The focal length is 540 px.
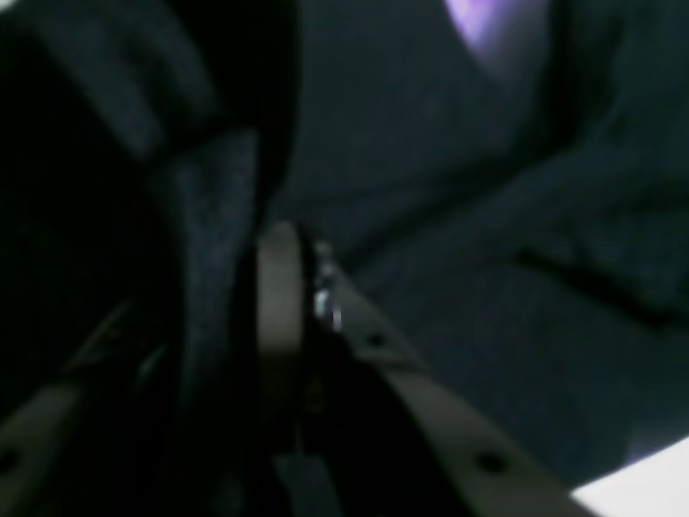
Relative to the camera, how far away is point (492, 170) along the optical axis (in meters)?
0.18

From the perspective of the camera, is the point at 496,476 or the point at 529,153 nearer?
the point at 496,476

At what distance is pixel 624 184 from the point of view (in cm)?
19.4

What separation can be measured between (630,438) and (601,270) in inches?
2.15

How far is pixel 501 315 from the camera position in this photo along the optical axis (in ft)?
0.58

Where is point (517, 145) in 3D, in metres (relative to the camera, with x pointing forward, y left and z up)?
(0.182, -0.053, 0.036)

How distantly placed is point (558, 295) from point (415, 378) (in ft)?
0.41

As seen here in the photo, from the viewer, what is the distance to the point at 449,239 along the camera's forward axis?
166mm

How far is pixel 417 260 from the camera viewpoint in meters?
0.16

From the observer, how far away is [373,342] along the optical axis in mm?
87

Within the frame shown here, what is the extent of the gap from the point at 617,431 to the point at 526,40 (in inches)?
5.13

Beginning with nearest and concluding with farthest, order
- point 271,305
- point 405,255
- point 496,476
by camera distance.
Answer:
point 496,476
point 271,305
point 405,255

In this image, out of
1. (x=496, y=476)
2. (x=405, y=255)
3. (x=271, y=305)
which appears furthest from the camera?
(x=405, y=255)

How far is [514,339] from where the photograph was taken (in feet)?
0.58

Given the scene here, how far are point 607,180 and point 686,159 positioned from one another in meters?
0.04

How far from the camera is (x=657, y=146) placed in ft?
0.66

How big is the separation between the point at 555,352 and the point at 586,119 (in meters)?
0.08

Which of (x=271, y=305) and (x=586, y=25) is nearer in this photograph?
(x=271, y=305)

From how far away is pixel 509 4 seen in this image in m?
0.20

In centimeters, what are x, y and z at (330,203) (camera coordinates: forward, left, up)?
(15.5, 0.5, 1.5)

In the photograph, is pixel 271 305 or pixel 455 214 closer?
pixel 271 305

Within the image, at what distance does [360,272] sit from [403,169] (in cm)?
3.5

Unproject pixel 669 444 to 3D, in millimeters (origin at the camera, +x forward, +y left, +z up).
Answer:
(199, -106, -62)
